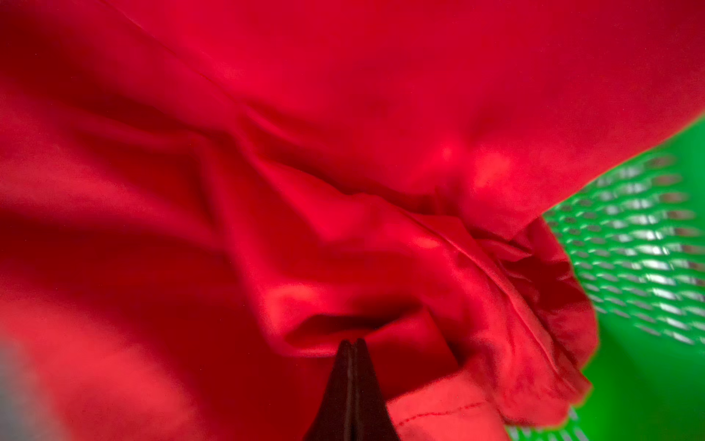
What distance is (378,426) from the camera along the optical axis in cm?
5.8

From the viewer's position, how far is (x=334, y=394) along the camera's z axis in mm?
67

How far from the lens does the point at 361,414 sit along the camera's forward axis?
6.2 centimetres

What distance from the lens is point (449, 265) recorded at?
0.136 m

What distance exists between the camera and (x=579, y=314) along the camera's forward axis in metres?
0.150

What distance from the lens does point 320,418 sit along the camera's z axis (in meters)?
0.061

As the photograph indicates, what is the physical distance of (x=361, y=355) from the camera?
0.083 metres

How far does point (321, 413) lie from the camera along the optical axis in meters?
0.062
